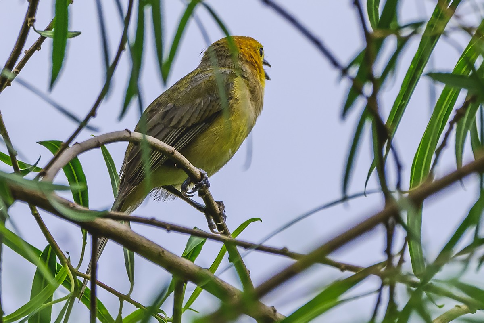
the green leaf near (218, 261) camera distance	42cm
